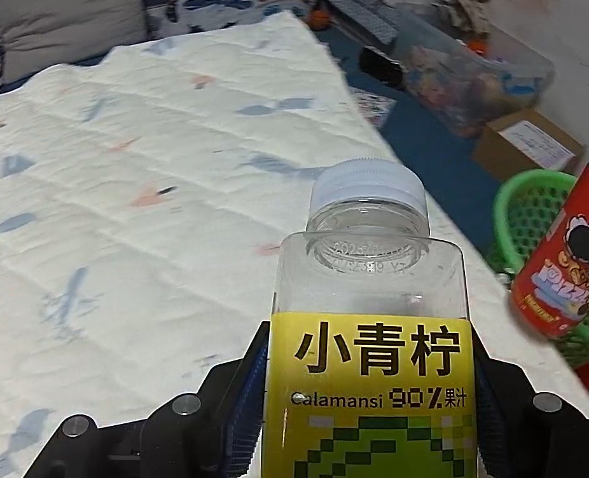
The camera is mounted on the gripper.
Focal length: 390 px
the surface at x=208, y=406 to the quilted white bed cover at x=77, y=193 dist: 30.5 centimeters.
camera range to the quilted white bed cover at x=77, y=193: 31.6 centimeters.
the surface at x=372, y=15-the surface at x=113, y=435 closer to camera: The surface at x=113, y=435.
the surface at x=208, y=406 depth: 8.0 centimeters.
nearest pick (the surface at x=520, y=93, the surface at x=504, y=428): The surface at x=504, y=428.
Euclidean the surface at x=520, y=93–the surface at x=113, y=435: 107.8 centimeters.
